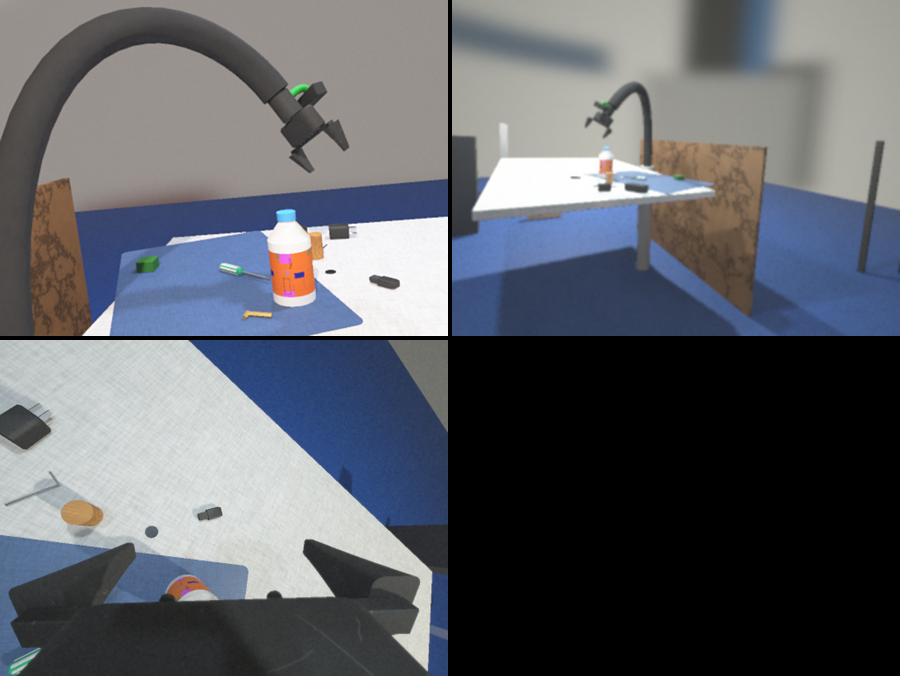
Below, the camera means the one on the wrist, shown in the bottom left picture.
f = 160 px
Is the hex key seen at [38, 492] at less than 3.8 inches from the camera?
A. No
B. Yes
A

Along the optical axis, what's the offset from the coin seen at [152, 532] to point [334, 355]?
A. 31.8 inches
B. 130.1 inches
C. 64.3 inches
C

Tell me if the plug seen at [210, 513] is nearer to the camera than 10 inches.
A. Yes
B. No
B

